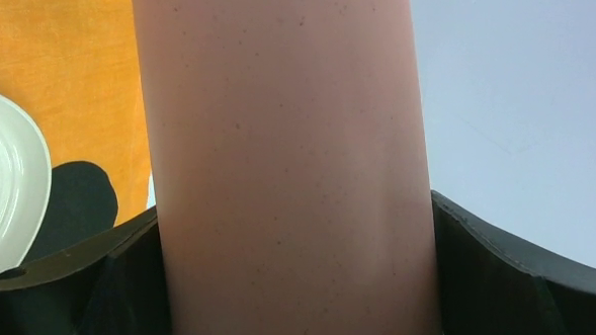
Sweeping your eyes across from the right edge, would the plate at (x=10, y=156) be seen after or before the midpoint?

after

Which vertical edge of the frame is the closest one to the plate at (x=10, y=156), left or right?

left

